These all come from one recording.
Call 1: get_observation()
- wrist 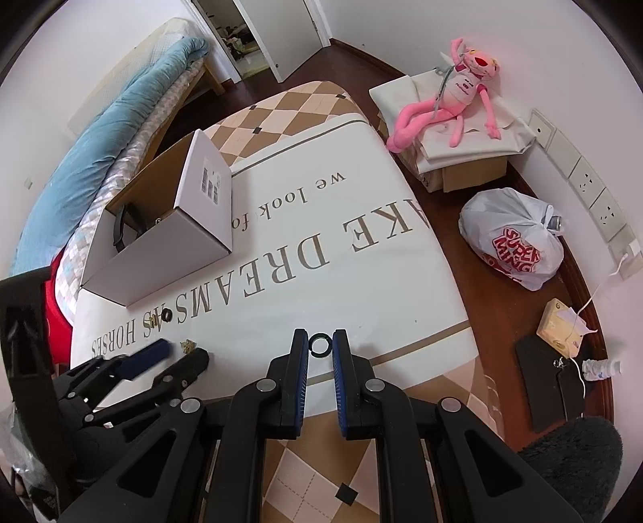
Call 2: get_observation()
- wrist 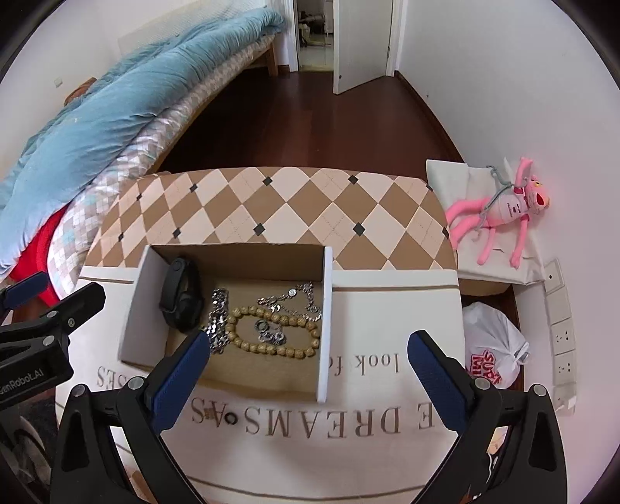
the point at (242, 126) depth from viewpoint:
118.5cm
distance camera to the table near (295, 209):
29.9cm
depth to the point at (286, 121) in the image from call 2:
117.9cm
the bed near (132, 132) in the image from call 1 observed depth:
55.3cm
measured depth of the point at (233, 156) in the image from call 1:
27.6cm
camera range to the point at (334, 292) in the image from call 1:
16.7cm
